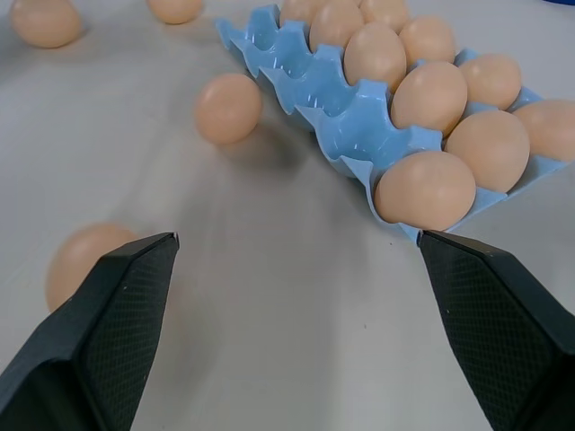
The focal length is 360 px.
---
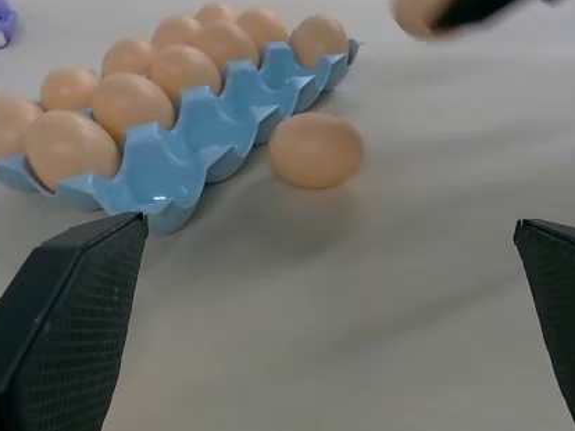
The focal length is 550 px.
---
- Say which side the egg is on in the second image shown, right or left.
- Left
